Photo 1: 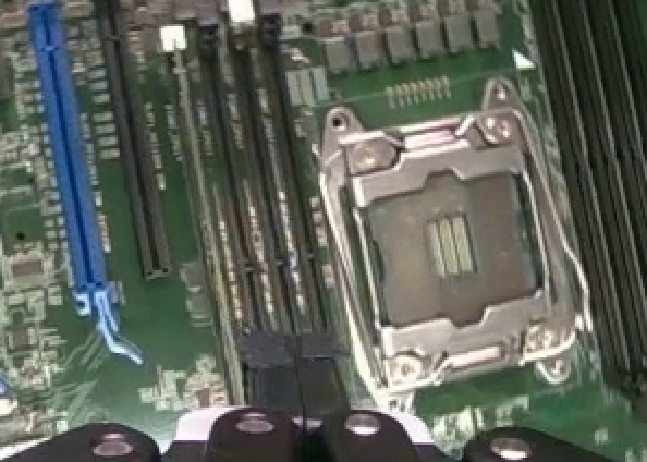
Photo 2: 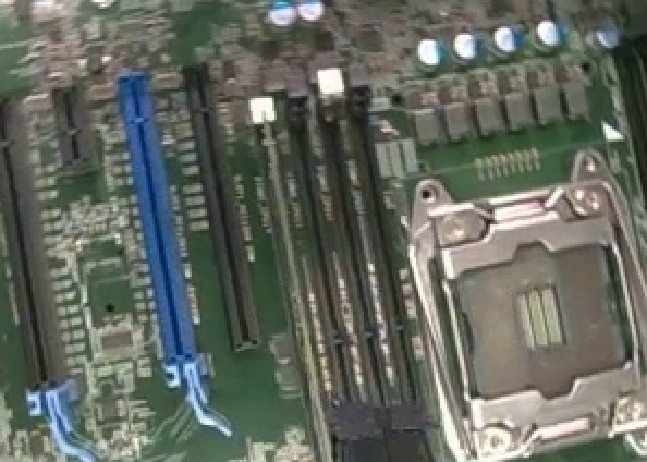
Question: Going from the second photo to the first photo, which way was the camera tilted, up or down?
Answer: down

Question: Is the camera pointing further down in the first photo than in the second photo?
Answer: yes

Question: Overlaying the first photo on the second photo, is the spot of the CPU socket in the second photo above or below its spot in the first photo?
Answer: below

